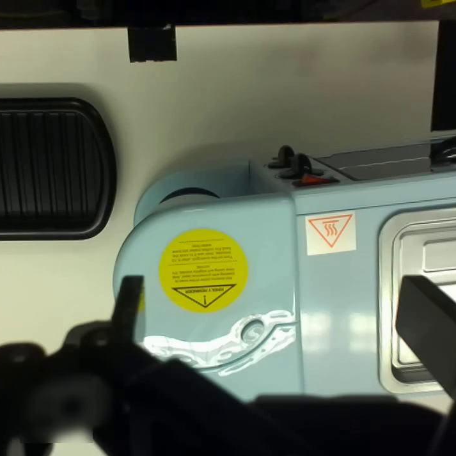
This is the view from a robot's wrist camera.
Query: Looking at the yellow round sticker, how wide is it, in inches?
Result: 2.6
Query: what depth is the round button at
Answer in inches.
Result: 14.0
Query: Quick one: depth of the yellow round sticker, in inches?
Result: 13.5
